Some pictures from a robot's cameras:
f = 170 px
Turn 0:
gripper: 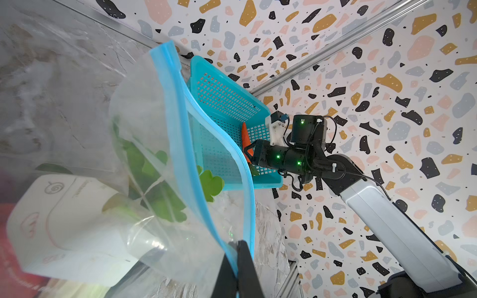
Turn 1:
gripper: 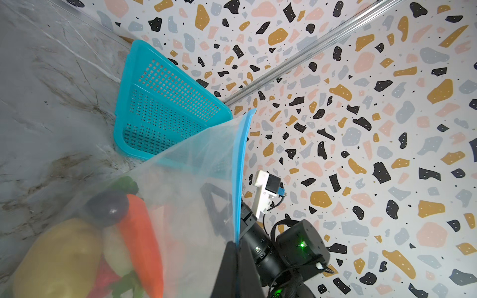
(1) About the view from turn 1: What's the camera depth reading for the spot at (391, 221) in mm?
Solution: About 485 millimeters from the camera.
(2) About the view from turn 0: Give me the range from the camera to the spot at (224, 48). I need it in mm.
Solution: Roughly 501 millimeters.
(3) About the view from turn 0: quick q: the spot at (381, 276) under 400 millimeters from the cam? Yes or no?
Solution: No
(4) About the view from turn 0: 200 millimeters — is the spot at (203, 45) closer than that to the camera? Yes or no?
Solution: No
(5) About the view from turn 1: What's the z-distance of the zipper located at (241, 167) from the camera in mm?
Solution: Somewhere near 106 millimeters.
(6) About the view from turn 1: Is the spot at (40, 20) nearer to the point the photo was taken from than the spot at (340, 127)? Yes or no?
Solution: Yes
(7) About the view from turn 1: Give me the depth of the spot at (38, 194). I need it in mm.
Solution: I'd say 265 millimeters.
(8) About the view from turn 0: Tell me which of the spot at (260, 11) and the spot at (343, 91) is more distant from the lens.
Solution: It would be the spot at (343, 91).
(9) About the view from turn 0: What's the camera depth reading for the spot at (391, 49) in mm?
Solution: Close to 534 millimeters.
